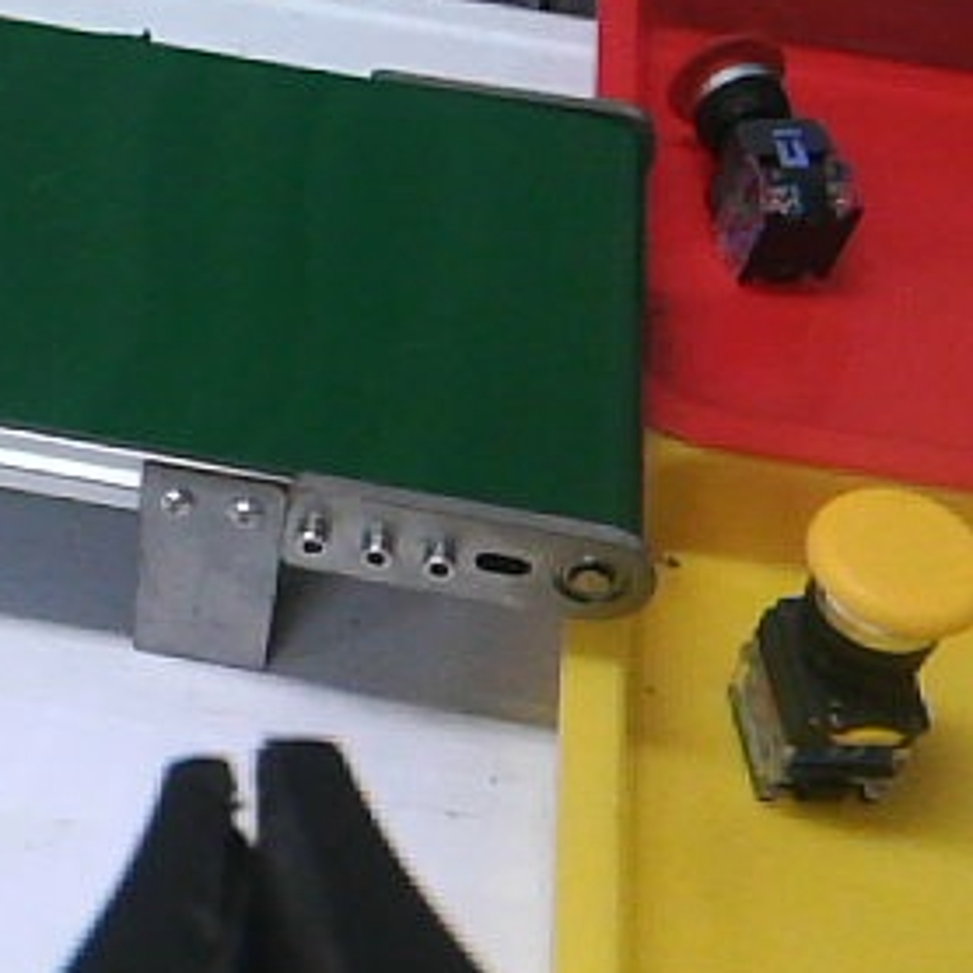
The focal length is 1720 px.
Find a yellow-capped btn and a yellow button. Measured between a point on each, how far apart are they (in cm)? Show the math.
Yellow-capped btn: pixel (827, 708), depth ≈ 37.8 cm
Yellow button: pixel (904, 579), depth ≈ 35.6 cm
Gap across the image ≈ 3.1 cm
Depth gap = 37.8 - 35.6 = 2.2 cm
Straight-line distance = √(gap across the image² + depth gap²) = √(3.1² + 2.2²) = 3.8 cm
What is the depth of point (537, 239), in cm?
43.6
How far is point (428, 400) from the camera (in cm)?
39.5
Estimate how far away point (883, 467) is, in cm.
43.8
